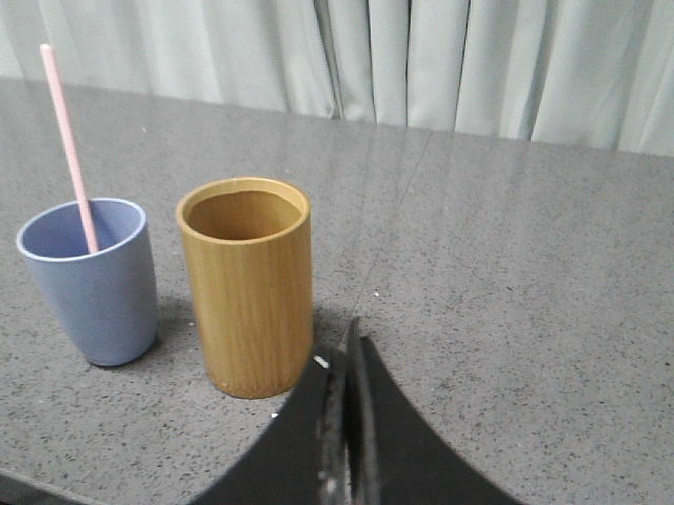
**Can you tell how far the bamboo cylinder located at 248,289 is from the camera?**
30.7 centimeters

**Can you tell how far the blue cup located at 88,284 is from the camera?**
32.8 centimeters

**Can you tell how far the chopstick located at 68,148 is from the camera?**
36.5 centimeters

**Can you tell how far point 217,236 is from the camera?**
35.7 centimeters

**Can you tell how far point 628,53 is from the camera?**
66.4 centimeters

